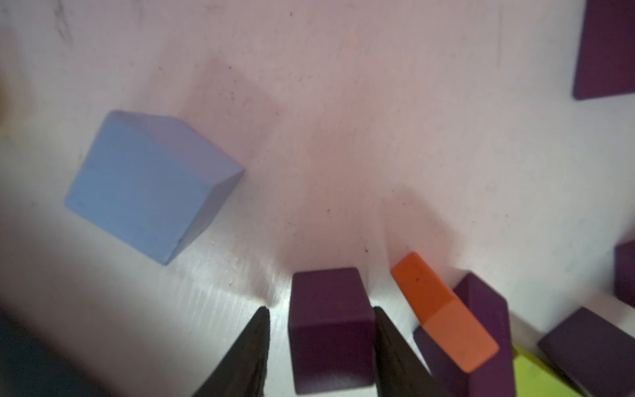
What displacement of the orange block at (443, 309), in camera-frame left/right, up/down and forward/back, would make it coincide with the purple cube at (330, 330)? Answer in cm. Left: 3.8 centimeters, down: 0.7 centimeters and forward: 0.1 centimeters
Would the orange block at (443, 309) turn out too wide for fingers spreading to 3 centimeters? No
